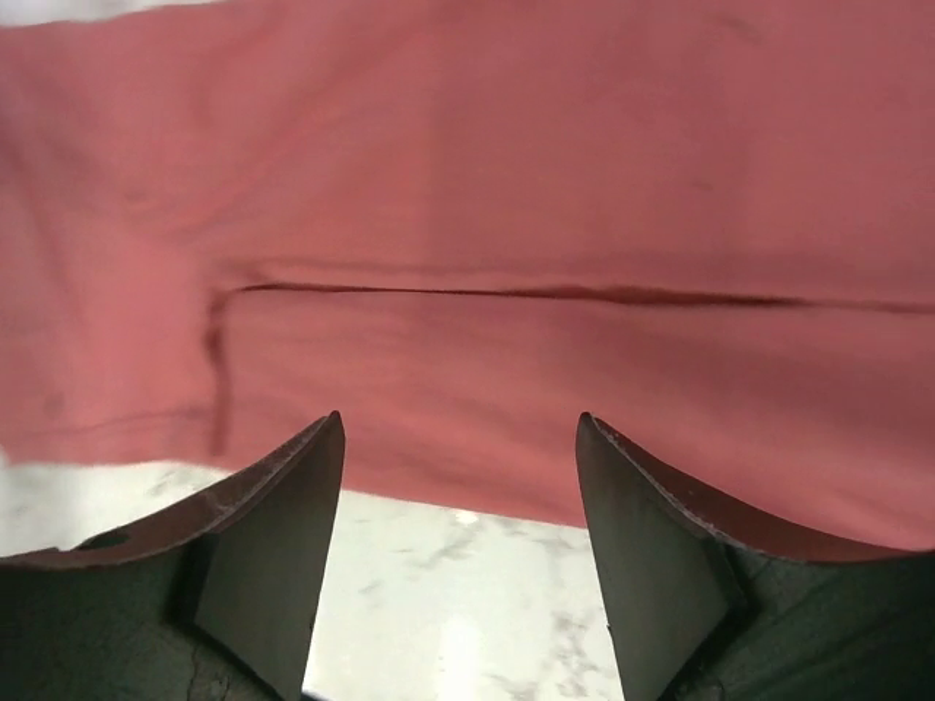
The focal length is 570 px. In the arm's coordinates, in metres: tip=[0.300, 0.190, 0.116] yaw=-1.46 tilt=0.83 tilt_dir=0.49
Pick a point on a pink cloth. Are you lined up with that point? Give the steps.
Pink cloth: pixel (586, 164)
Spot straight below the gripper: (548, 377)
Error right in the image ≈ 0.015 m
Error up in the image ≈ 0.086 m
Image right, in the arm's axes = (cos(yaw), sin(yaw)) = (cos(-1.46), sin(-1.46)) = (0.111, -0.994)
Image up, in the arm's axes = (-sin(yaw), cos(yaw)) = (0.994, 0.111)
Move = error right * image right + error up * image up = 0.015 * (0.111, -0.994) + 0.086 * (0.994, 0.111) = (0.087, -0.005) m
Target = tip + move = (0.300, 0.190) + (0.087, -0.005) = (0.387, 0.185) m
Distance to move = sqrt(0.087^2 + (-0.005)^2) = 0.087 m
Lined up (within 0.02 m)? 0.087 >= 0.02, so no
